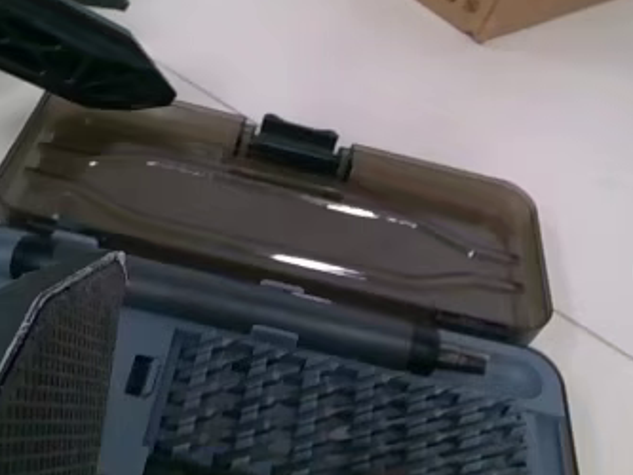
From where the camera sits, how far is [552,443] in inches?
9.43

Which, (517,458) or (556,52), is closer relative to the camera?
(517,458)

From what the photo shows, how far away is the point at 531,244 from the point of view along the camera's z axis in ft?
1.015

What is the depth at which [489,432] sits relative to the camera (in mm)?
237

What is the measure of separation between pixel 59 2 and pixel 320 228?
0.125 m

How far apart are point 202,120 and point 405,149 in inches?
3.96

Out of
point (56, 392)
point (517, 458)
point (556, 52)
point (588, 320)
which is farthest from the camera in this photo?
point (556, 52)

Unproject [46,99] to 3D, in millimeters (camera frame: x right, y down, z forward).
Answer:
(-113, -58, 308)

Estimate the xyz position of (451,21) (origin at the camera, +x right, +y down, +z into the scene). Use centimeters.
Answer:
(8.2, -13.2, 46.2)

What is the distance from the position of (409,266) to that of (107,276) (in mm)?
208

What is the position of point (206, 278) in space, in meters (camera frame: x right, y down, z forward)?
(-0.036, 0.013, 0.244)

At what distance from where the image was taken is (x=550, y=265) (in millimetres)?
327

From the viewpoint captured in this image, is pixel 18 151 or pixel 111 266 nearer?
pixel 111 266

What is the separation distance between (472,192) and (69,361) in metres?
0.266

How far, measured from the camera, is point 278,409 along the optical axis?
22.2 cm

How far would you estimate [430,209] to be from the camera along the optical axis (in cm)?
31.9

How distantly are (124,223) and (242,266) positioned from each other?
4.6 cm

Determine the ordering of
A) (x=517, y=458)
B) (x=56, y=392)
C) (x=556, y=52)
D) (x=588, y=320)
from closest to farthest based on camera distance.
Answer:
1. (x=56, y=392)
2. (x=517, y=458)
3. (x=588, y=320)
4. (x=556, y=52)

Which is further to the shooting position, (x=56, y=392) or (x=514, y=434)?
(x=514, y=434)

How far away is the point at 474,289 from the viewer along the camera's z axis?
0.290m

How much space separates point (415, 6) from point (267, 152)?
0.683ft

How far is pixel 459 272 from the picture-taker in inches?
11.64

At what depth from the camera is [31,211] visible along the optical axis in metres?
0.257
